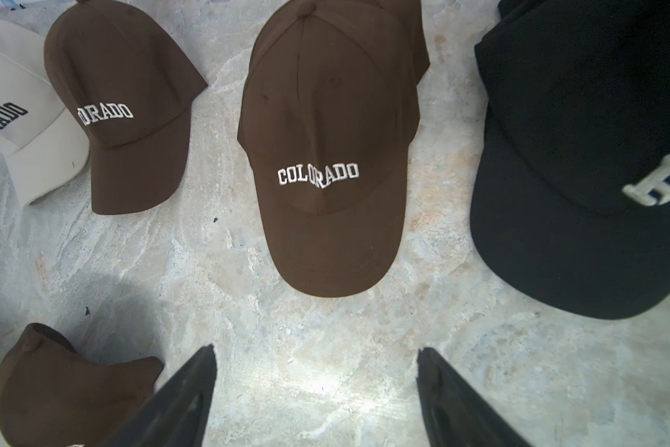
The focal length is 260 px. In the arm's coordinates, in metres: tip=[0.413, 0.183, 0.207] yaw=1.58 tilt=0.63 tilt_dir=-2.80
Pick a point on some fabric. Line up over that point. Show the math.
Fabric: pixel (590, 215)
Where the gripper would land: (362, 288)
Gap right in the picture ≈ 0.183 m
Gap up in the picture ≈ 0.063 m
Picture right, in the arm's axes = (cos(yaw), sin(yaw)) = (cos(1.58), sin(1.58)) = (-0.009, 1.000)
Picture up, in the arm's axes = (-sin(yaw), cos(yaw)) = (-1.000, -0.009)
Move = gap right · picture right + gap up · picture up = 0.183 · (-0.009, 1.000) + 0.063 · (-1.000, -0.009) = (-0.065, 0.182) m
New position = tip + move = (0.413, 0.183) + (-0.065, 0.182) = (0.348, 0.365) m
Distance to move = √((-0.065)² + 0.182²) = 0.193 m
Lined up to begin with (within 0.02 m)? 0.193 ≥ 0.02, so no
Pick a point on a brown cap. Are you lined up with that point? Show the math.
Brown cap: pixel (127, 83)
Where the gripper would land: (362, 288)
Gap right in the picture ≈ -0.252 m
Gap up in the picture ≈ 0.207 m
Picture right, in the arm's axes = (cos(yaw), sin(yaw)) = (cos(1.58), sin(1.58)) = (-0.009, 1.000)
Picture up, in the arm's axes = (-sin(yaw), cos(yaw)) = (-1.000, -0.009)
Move = gap right · picture right + gap up · picture up = -0.252 · (-0.009, 1.000) + 0.207 · (-1.000, -0.009) = (-0.205, -0.254) m
New position = tip + move = (0.413, 0.183) + (-0.205, -0.254) = (0.208, -0.071) m
Distance to move = √((-0.205)² + (-0.254)²) = 0.326 m
Lined up (within 0.02 m)? 0.326 ≥ 0.02, so no
